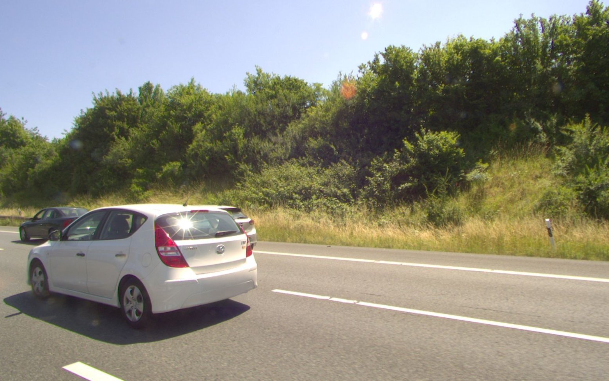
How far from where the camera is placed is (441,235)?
1398cm

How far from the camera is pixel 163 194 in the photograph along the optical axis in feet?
100

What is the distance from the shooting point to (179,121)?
35.2 meters

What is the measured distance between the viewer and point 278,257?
10622 mm

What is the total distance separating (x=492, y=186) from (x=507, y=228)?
21.7 feet

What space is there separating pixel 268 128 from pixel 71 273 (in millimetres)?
24174

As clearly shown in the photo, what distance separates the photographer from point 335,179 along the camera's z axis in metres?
21.1

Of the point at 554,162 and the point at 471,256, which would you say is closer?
the point at 471,256

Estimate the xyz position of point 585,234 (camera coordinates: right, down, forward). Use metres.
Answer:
(7.79, 1.18, 10.41)

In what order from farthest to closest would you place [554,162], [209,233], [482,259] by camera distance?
[554,162] → [482,259] → [209,233]

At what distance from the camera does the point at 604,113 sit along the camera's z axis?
1826 centimetres

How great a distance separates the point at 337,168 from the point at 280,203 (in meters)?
3.74

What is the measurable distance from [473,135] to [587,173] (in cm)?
706

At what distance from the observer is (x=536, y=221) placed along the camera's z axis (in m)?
13.2

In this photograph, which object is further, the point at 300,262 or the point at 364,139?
the point at 364,139

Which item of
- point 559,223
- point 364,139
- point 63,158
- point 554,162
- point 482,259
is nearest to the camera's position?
point 482,259

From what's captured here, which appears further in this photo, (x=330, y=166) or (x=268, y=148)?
(x=268, y=148)

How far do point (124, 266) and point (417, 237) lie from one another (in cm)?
1083

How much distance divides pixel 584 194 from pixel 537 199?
188cm

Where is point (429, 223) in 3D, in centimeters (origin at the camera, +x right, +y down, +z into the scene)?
(541, 138, 1646)

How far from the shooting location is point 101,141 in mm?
37942

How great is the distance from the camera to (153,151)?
38.0 metres

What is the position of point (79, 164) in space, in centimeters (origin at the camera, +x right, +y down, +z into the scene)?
(-2231, -246, 3858)
